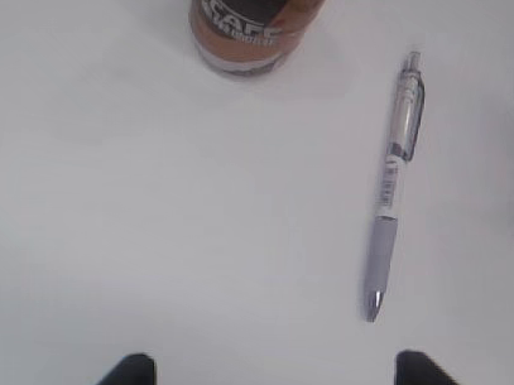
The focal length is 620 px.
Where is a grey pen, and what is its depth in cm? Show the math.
Pixel: (406, 123)
Edges: (371, 321), (417, 54)
Span in the image = sqrt((417 - 371)**2 + (321 - 54)**2) = 271 px
True span ~ 14.2 cm
Depth = focal length * true span / span in the image = 620 * 14.2 / 271 = 32.5 cm
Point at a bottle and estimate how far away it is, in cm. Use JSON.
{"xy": [257, 1], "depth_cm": 23.3}
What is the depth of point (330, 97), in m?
0.318
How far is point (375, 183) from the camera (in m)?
0.319
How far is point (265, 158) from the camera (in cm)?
30.7
